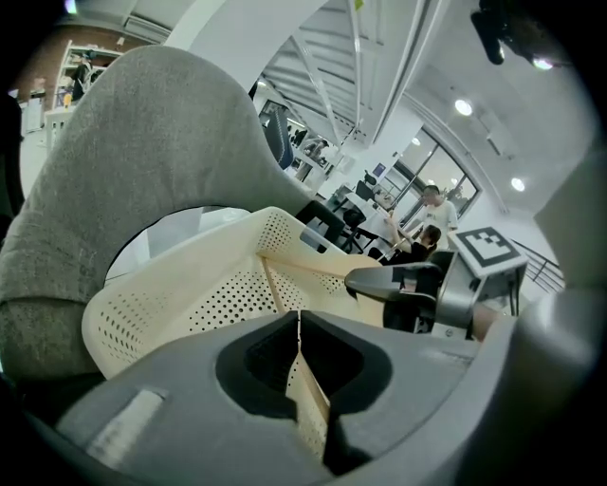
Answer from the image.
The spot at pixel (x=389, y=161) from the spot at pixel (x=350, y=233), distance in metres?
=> 3.70 m or so.
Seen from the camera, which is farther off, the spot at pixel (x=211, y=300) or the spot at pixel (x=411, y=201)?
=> Probably the spot at pixel (x=411, y=201).
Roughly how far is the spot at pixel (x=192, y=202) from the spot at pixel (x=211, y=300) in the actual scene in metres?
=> About 0.19 m, straight-line.
